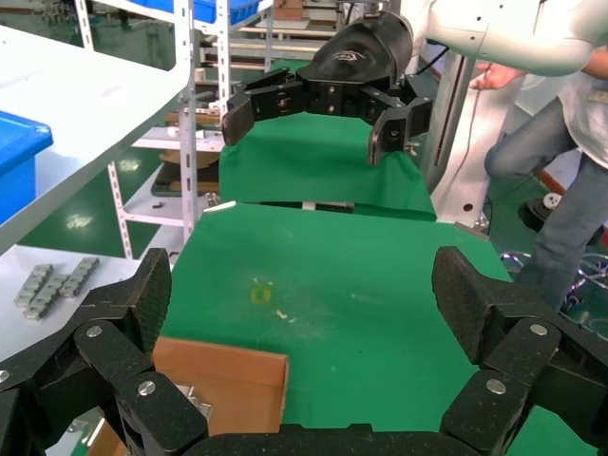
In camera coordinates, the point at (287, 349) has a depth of 600 mm.
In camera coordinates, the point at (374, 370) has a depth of 585 mm.
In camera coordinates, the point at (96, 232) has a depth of 2203 mm.
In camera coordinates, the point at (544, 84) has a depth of 3281 mm.
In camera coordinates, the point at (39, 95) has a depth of 551 mm.
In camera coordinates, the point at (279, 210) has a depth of 922 mm.
